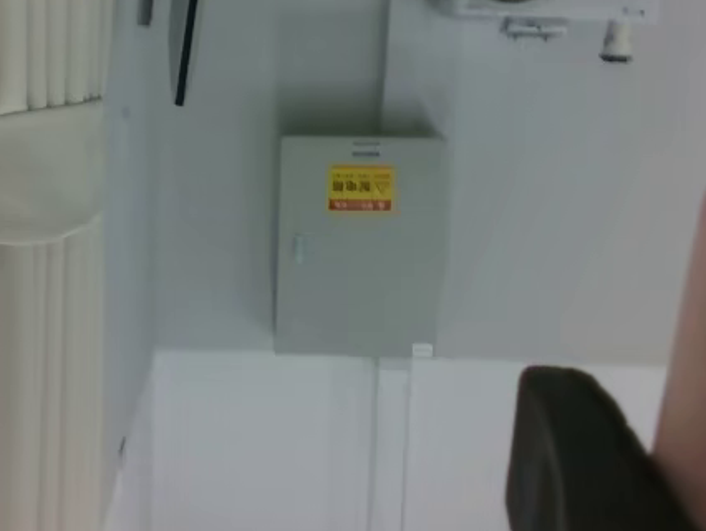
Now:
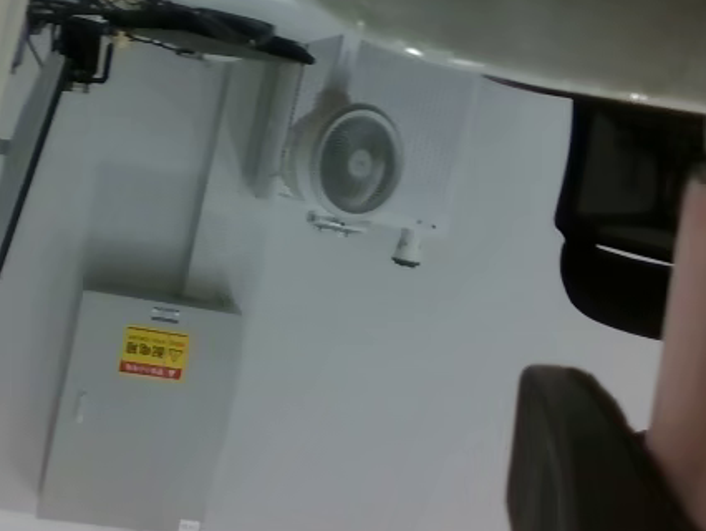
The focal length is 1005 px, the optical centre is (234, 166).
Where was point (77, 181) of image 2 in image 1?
[258, 32]
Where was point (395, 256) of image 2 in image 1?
[602, 53]
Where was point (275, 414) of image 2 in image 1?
[494, 234]
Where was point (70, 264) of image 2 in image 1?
[265, 114]
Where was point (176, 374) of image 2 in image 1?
[386, 205]
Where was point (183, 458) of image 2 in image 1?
[405, 287]
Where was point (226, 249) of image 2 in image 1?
[418, 76]
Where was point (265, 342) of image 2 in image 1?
[474, 164]
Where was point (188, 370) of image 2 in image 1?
[397, 201]
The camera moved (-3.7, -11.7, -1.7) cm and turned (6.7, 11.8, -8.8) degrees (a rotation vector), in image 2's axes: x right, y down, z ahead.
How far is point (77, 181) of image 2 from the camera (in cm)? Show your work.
Same point in image 1: (258, 32)
Lens distortion: small
Without the rotation = (258, 32) rotated by (-6.7, -11.8, 8.8) degrees = (62, 138)
Disparity in y = 138 - 181 = -43 px
Pixels from centre = 138 - 166 = -28 px
Depth = (focal length * move down - pixels from centre * move ahead) / disparity = (1005 * (-11.7) - (-28) * (-1.7)) / (-43) = (-11758.5 - 47.6) / (-43) = -11806.1 / (-43) = 274.6 cm
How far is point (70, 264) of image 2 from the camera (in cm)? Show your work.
Same point in image 1: (265, 114)
Lens distortion: small
Without the rotation = (265, 114) rotated by (-6.7, -11.8, 8.8) degrees = (55, 221)
Disparity in y = 221 - 264 = -43 px
Pixels from centre = 221 - 166 = 55 px
Depth = (focal length * move down - pixels from centre * move ahead) / disparity = (1005 * (-11.7) - 55 * (-1.7)) / (-43) = (-11758.5 - (-93.5)) / (-43) = -11665 / (-43) = 271.3 cm
